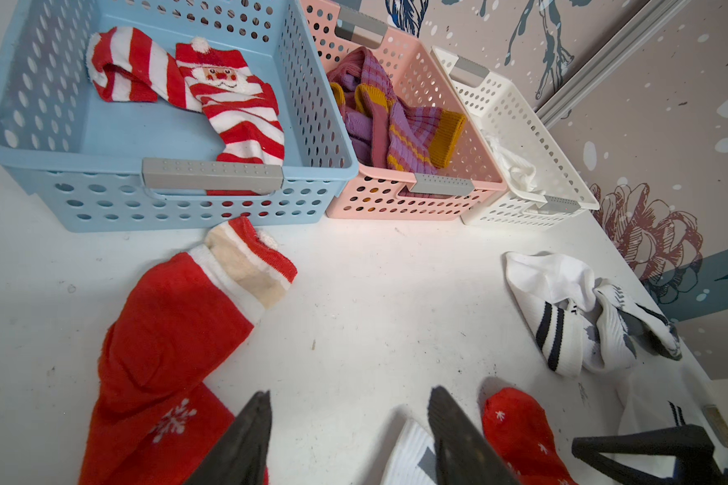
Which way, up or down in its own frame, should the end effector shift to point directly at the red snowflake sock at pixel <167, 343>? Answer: Down.
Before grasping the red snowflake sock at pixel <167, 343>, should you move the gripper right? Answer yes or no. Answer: No.
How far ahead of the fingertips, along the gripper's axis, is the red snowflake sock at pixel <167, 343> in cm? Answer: 7 cm.
